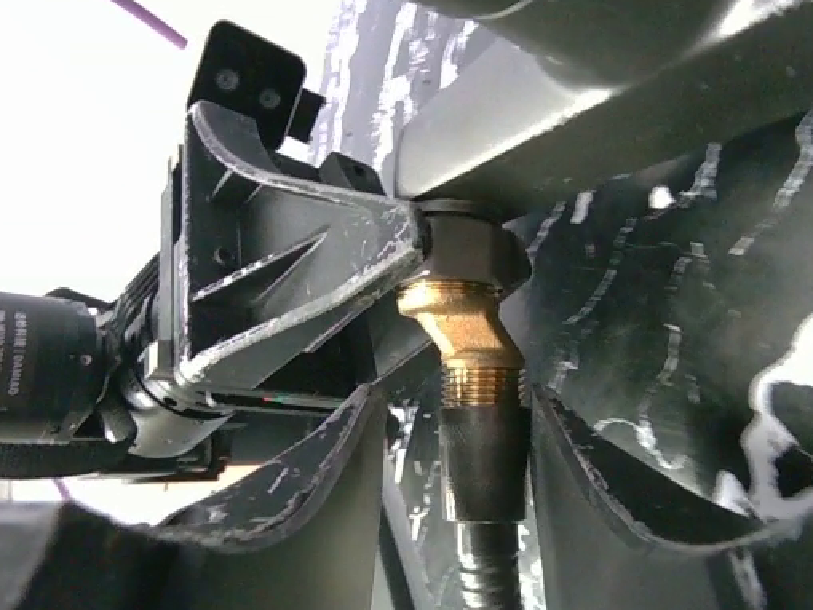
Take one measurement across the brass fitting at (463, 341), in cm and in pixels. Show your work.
Physical size ≈ 3.1 cm
Endpoints: (439, 280), (488, 405)
Size in the image = √((488 − 439)² + (405 − 280)²) = 134 px
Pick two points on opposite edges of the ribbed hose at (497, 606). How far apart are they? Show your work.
Physical size ≈ 1.2 cm
Endpoints: (465, 609), (520, 604)
Size in the image = √((520 − 465)² + (609 − 604)²) = 55 px
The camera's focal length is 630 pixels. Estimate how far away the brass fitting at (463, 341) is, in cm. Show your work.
Depth = focal length × physical size ÷ size in the image = 630 × 3.1 ÷ 134 = 14.6 cm
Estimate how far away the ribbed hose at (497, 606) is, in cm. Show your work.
Depth = focal length × physical size ÷ size in the image = 630 × 1.2 ÷ 55 = 13.7 cm
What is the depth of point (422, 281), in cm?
14.5
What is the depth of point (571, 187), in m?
0.135
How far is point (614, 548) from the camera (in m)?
0.060
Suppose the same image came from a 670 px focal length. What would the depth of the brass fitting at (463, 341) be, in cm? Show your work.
Depth = focal length × physical size ÷ size in the image = 670 × 3.1 ÷ 134 = 15.5 cm
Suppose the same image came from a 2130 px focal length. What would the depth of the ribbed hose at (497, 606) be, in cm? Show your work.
Depth = focal length × physical size ÷ size in the image = 2130 × 1.2 ÷ 55 = 46.5 cm
